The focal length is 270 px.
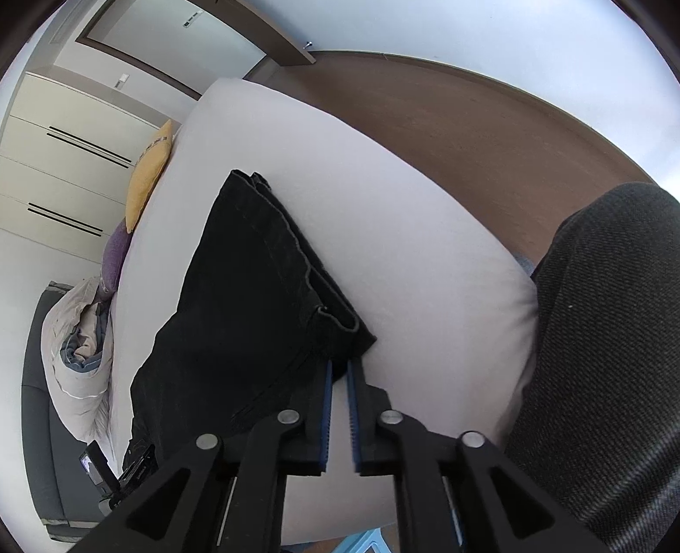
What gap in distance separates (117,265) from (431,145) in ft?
4.23

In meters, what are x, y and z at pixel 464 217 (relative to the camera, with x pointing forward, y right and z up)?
(0.122, 0.062, 0.030)

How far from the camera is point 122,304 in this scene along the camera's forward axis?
0.69 meters

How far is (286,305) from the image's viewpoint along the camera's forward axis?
17.0cm

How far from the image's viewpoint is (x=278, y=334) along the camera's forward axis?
0.17 metres

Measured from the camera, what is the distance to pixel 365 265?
148 mm

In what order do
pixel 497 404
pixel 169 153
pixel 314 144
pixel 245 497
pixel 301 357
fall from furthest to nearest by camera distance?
1. pixel 169 153
2. pixel 314 144
3. pixel 301 357
4. pixel 497 404
5. pixel 245 497

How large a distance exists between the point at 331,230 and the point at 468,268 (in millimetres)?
90

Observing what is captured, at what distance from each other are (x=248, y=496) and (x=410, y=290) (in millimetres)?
111

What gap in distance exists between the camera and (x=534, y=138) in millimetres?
631

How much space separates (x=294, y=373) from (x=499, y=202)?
747 millimetres

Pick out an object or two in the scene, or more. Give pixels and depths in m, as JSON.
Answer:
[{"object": "brown floor", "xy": [448, 137], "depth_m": 0.811}, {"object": "pants", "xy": [250, 290], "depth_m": 0.195}, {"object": "yellow pillow", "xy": [149, 176], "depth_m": 0.672}]

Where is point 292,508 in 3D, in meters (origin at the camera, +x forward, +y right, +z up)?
(0.122, -0.031, -0.148)

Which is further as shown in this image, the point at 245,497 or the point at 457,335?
the point at 457,335

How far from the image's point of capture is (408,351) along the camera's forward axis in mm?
119

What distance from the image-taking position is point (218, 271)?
22.7cm

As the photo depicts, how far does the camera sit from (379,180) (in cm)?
16.0

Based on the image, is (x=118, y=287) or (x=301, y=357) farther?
(x=118, y=287)
